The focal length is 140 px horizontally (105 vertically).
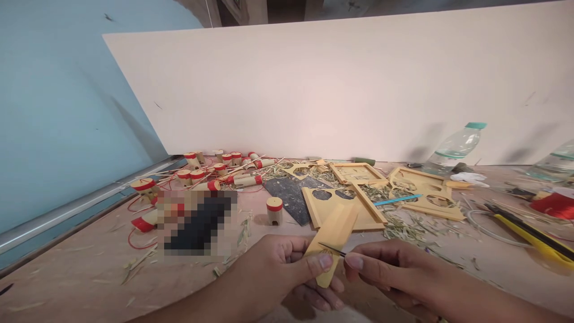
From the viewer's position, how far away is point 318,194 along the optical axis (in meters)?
0.36

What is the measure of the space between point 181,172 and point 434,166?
2.547 feet

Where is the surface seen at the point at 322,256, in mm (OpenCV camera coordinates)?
(46, 150, 164)

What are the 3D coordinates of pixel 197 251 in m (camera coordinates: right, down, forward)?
(-0.147, 0.203, 0.235)

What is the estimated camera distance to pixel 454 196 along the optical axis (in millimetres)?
359

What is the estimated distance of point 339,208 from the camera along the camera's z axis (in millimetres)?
195

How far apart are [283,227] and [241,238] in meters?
0.08

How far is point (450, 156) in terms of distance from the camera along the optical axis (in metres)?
0.40

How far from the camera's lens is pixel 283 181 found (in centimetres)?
41.5

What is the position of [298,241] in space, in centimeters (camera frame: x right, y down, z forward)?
(1.9, 13.8, 18.1)

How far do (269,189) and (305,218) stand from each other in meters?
0.14

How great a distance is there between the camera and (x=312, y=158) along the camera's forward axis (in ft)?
1.73

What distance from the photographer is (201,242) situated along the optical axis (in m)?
0.25

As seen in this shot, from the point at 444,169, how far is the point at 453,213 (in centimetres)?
23.5

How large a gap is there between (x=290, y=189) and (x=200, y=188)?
22.9cm

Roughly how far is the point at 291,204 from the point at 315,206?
0.179ft

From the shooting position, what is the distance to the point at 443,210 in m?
0.31

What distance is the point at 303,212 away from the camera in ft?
1.00
